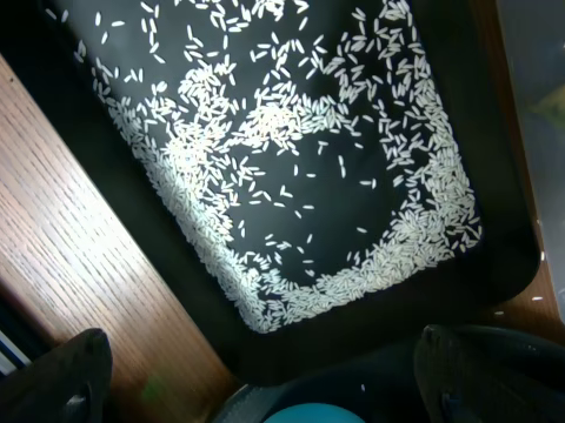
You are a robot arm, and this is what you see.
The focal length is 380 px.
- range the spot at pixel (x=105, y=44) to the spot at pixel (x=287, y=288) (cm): 17.7
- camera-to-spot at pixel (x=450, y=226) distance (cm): 23.7
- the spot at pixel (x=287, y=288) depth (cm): 25.2
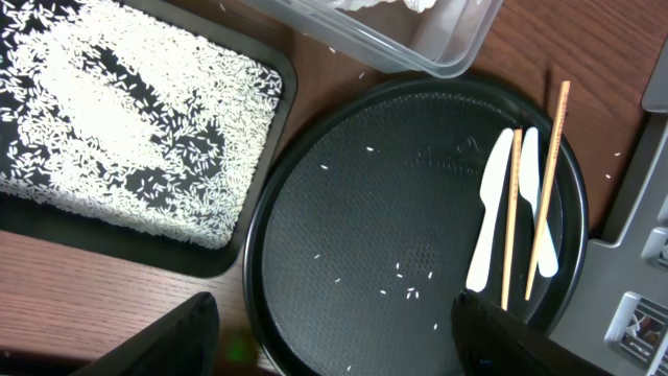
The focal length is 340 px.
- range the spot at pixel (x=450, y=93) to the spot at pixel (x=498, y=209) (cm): 13.4
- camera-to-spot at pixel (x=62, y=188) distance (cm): 26.8
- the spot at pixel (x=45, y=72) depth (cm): 24.9
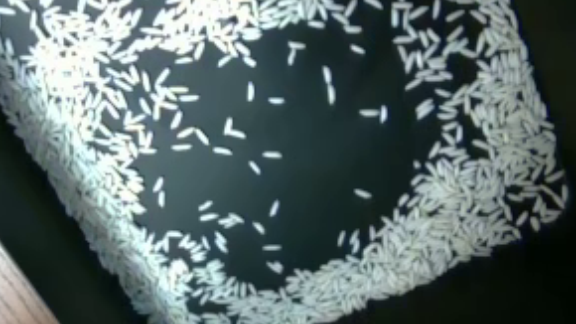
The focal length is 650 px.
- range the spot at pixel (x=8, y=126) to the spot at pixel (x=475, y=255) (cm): 17.7
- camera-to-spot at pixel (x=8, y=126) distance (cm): 21.2
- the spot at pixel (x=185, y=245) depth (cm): 23.9
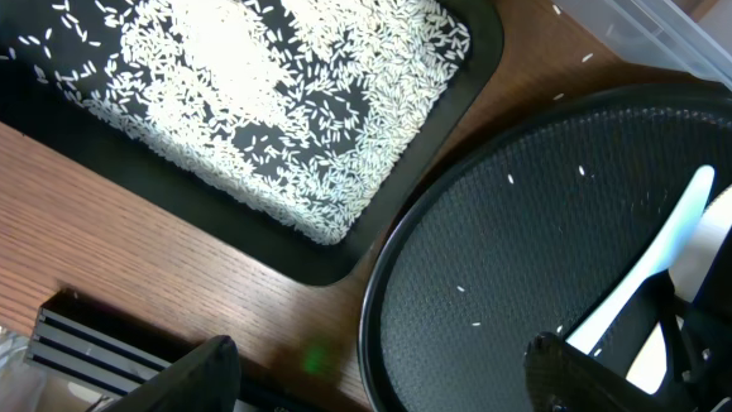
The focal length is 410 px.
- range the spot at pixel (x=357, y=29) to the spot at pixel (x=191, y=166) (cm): 13.5
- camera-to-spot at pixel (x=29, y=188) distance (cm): 28.9
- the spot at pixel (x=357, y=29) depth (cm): 23.3
